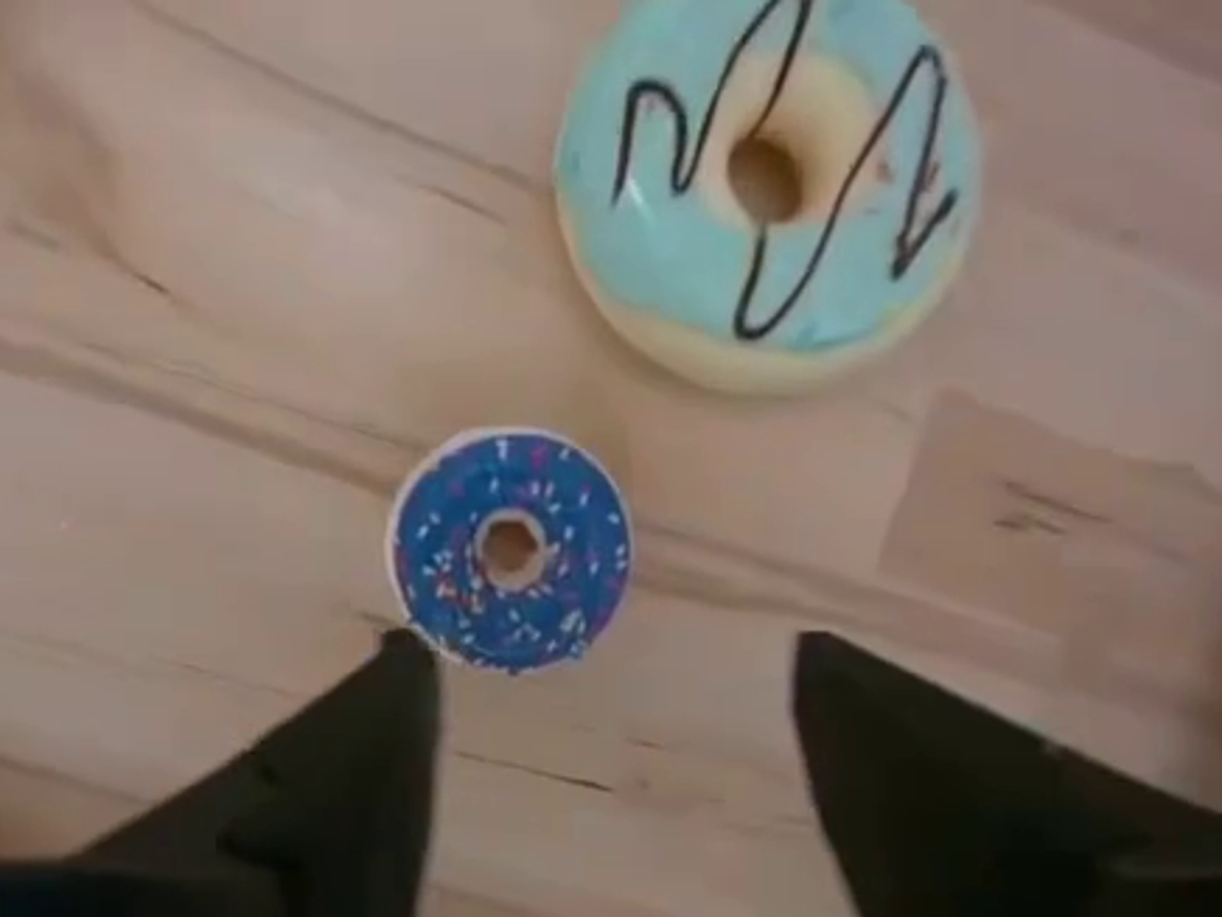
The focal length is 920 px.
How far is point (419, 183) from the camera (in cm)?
18.2
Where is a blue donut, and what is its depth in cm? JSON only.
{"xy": [514, 475], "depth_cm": 17.1}
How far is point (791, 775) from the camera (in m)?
0.201
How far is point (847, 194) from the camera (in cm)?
16.5
